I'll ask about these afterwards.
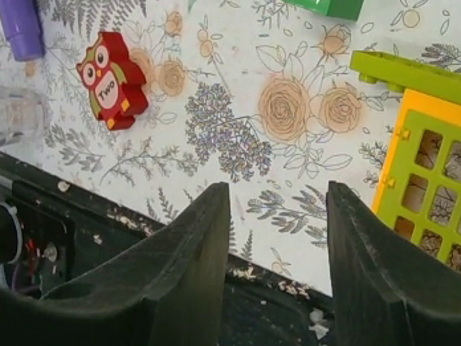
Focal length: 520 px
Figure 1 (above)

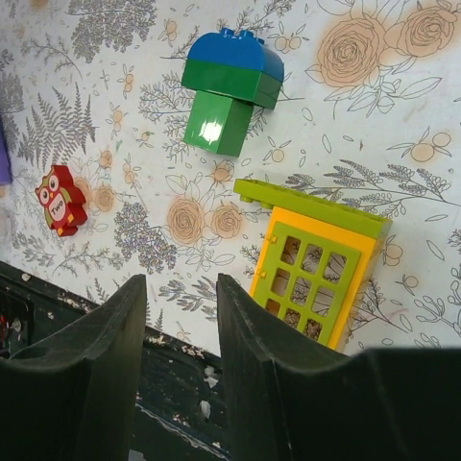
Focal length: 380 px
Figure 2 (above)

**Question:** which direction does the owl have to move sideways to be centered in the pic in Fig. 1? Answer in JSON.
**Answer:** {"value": "right"}

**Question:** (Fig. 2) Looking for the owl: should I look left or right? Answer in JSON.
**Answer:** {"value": "left"}

